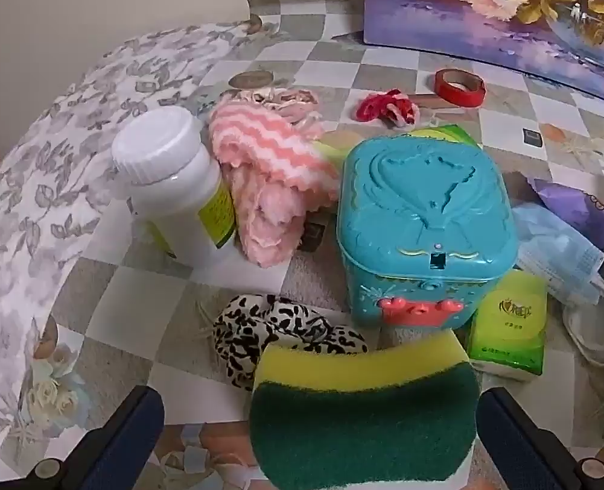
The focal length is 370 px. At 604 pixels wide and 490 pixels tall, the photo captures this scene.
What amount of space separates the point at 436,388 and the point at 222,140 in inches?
6.66

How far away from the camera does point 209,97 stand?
385 mm

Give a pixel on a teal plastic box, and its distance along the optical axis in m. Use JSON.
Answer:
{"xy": [422, 232], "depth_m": 0.146}

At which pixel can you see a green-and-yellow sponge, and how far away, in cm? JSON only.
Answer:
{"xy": [362, 413], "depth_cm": 12.7}

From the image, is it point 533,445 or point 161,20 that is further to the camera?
point 161,20

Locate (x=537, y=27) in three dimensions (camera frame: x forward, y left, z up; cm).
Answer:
(32.7, -27.8, 27.6)

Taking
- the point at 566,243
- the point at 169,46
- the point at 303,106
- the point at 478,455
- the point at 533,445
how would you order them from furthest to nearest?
the point at 169,46 → the point at 303,106 → the point at 566,243 → the point at 478,455 → the point at 533,445

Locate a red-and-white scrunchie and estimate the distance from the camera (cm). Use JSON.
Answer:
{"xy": [386, 108], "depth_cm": 30.9}

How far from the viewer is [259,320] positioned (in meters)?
0.181

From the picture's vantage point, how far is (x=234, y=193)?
0.242 meters

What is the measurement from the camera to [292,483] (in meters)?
0.142

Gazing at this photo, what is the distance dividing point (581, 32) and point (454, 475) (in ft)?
1.625

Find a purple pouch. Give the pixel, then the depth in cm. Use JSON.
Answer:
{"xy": [573, 199], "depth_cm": 20.9}

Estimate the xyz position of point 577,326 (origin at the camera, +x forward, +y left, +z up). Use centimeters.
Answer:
(19.2, -18.2, -4.9)

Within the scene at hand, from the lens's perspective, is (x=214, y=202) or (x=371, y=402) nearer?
(x=371, y=402)

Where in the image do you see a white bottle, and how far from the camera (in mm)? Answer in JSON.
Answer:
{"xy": [175, 178], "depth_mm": 191}

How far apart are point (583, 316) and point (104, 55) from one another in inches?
30.75

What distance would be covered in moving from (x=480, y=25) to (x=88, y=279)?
0.493m

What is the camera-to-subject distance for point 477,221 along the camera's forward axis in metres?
0.146

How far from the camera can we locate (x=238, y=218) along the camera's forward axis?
23.8 cm

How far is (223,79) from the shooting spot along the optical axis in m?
0.406

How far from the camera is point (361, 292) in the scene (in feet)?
0.569

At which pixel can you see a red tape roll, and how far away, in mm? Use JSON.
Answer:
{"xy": [458, 84], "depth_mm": 352}
